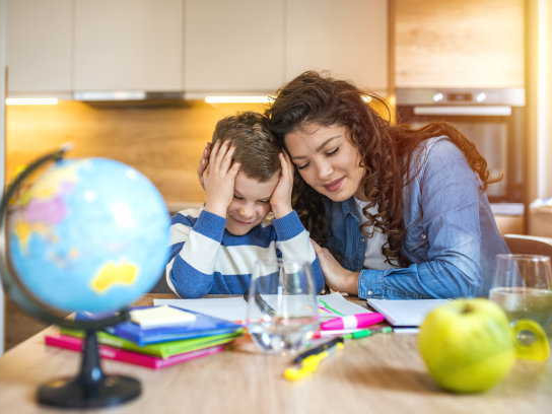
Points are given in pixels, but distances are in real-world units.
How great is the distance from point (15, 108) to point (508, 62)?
3.14 m

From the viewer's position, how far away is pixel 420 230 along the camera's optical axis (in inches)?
54.6

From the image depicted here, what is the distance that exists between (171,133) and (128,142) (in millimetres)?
305

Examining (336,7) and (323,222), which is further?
(336,7)

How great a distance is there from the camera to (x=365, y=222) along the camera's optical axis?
1.46 meters

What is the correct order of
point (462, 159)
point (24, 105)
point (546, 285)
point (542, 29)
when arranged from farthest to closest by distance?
1. point (24, 105)
2. point (542, 29)
3. point (462, 159)
4. point (546, 285)

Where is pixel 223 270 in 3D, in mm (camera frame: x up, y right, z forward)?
(-183, -151, 1472)

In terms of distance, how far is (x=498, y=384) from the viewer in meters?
0.58

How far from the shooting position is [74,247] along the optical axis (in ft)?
1.64

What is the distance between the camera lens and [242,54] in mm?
3043

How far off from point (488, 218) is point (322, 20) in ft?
6.36

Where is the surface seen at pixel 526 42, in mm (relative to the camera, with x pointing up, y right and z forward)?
(915, 1387, 2881)

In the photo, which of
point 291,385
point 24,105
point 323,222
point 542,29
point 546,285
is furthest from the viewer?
point 24,105

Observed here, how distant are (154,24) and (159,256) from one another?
2803 mm

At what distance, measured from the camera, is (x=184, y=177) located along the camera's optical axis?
11.3ft

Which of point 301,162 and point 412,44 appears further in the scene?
point 412,44

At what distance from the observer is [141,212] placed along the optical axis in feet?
1.76

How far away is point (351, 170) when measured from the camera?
1414 millimetres

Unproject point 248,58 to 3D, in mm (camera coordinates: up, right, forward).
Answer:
(883, -166, 3042)

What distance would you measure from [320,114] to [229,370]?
2.91ft

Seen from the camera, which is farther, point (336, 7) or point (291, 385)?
point (336, 7)

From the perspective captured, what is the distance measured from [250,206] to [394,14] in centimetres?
199

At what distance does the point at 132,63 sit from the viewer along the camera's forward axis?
10.1 ft
